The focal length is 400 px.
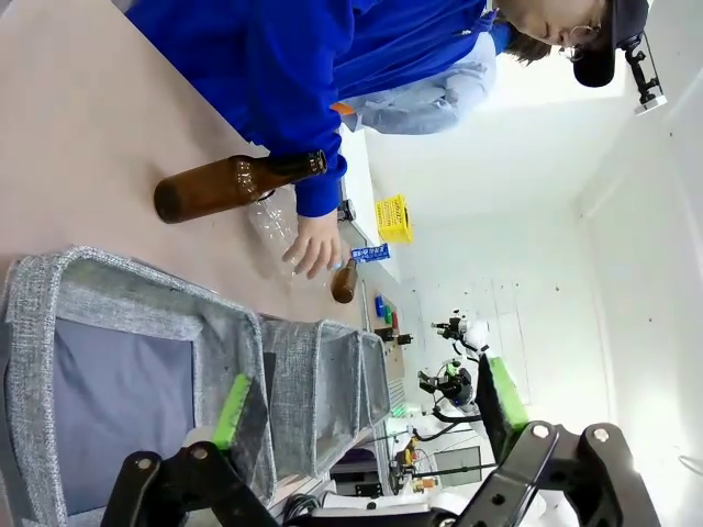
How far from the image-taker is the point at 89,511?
0.727 feet

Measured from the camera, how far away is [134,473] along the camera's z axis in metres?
0.08

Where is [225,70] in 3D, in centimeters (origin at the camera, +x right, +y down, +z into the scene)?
(-18.7, -29.4, 51.1)

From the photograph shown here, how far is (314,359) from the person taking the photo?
48.3cm

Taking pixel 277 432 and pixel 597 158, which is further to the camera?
pixel 597 158

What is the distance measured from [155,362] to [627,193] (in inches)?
119.60

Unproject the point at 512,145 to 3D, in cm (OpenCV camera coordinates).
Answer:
(113.0, -89.0, 256.5)

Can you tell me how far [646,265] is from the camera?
88.48 inches

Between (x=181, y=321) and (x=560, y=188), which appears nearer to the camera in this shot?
(x=181, y=321)

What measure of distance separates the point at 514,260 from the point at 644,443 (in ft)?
6.84

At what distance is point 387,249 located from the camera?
1.23 meters

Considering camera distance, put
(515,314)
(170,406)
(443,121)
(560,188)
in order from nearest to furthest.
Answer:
(170,406) < (443,121) < (560,188) < (515,314)

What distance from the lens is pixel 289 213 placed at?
2.619 feet

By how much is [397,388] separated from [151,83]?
2486 millimetres

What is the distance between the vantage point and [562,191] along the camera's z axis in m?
3.20

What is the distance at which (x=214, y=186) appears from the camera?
37.7cm

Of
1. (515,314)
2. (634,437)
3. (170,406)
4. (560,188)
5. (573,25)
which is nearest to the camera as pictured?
(170,406)

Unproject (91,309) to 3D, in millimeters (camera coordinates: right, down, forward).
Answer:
(-218, 32, 281)

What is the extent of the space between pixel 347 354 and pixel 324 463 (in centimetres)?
26.1

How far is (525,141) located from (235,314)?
8.685 feet

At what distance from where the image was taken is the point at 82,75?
0.28m

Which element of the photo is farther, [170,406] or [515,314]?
[515,314]

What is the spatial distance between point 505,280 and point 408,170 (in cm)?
145.9
